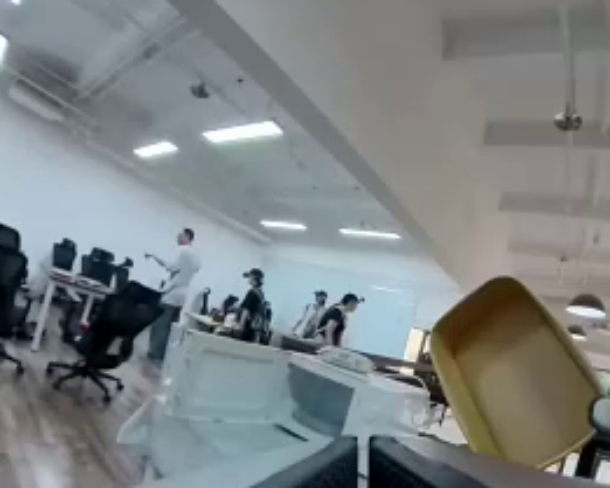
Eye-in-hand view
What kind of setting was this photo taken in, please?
It appears to be an indoor office or workspace with white walls and a wood-look floor.
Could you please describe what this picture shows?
This tilted view shows several people standing in a bright room with black swivel chairs, desks and pale equipment, with a yellowish-tan container at the right and dark gripper parts at the bottom edge.
Where along the depth axis is the tan tray seen at 510,367, counting from the camera? Give it in m.
0.27 metres
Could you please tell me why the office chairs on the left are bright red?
The office chairs on the left are actually black, not red.
By what amount is the point at 132,246 deeper than the point at 548,1? Give it in m.
4.34 metres
How do the point at 269,152 and the point at 597,66 compare, which is closer to the camera?
The point at 597,66
Pick the nearer of the point at 403,166 and the point at 85,215.
The point at 403,166
